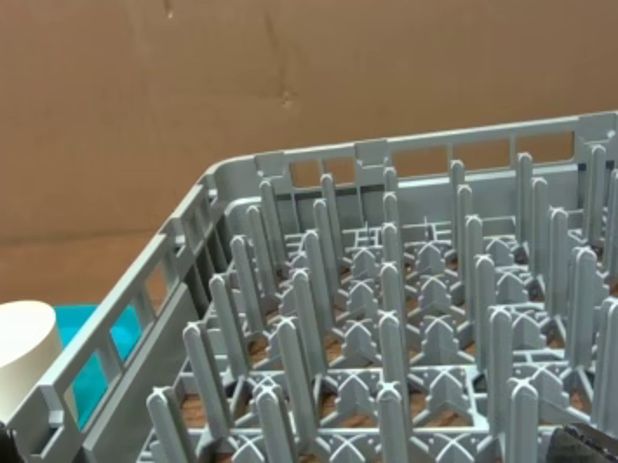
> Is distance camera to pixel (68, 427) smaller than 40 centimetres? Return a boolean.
True
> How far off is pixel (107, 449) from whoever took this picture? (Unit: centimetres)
Approximately 23.8 centimetres.
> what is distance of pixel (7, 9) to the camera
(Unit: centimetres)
Approximately 58.8 centimetres.
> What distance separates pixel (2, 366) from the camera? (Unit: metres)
Approximately 0.308 metres.
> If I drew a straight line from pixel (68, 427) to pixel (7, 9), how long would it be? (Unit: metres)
Approximately 0.534 metres.
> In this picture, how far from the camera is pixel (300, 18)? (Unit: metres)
Approximately 0.555 metres.
